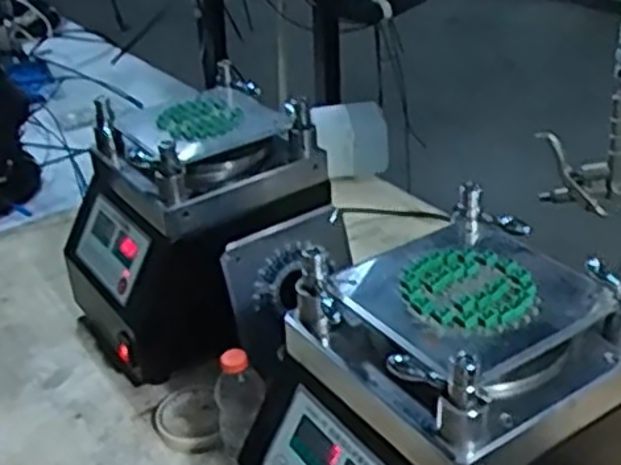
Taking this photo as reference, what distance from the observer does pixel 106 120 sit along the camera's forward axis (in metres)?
1.027

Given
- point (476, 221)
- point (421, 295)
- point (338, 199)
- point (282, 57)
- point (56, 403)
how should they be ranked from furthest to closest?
point (282, 57), point (338, 199), point (56, 403), point (476, 221), point (421, 295)

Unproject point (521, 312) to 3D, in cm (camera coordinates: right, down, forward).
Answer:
(15.9, 6.0, 63.9)

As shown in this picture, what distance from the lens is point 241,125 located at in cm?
103.3

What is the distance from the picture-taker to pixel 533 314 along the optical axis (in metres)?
0.637

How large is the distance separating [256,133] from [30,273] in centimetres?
43.1

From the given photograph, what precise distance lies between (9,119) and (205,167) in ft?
2.435

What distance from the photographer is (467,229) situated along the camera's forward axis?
771 mm

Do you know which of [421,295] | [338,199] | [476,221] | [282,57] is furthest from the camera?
[282,57]

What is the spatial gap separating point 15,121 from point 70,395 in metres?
0.731

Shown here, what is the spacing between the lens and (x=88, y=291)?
1126 millimetres

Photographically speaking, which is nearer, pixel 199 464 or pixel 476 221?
pixel 476 221

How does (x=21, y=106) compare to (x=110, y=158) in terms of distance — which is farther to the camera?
(x=21, y=106)

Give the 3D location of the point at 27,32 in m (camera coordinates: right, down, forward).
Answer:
(-0.830, -0.587, 2.433)

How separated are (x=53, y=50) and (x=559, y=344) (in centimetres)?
231.8

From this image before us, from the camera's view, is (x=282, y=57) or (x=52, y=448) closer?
(x=52, y=448)

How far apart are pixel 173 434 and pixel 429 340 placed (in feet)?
1.449

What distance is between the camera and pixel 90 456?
0.925 m

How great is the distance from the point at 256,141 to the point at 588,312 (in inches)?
19.46

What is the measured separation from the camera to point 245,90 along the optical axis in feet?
3.670

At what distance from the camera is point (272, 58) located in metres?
1.819

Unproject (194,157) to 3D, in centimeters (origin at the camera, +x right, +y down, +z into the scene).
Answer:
(-13.8, -9.0, 99.8)

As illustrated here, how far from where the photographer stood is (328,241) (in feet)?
3.431
